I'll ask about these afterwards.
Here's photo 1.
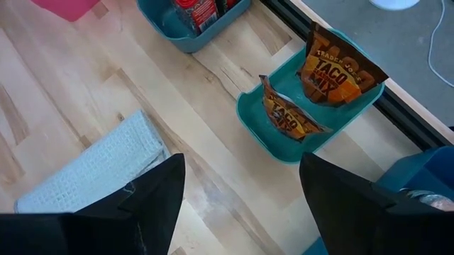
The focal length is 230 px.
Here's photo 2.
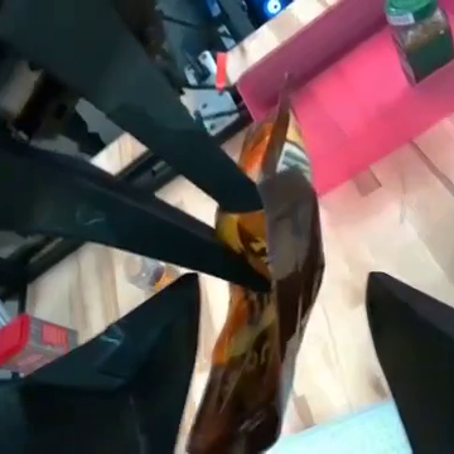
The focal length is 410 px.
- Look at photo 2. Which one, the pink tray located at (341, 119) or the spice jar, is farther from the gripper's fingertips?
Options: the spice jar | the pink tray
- the pink tray
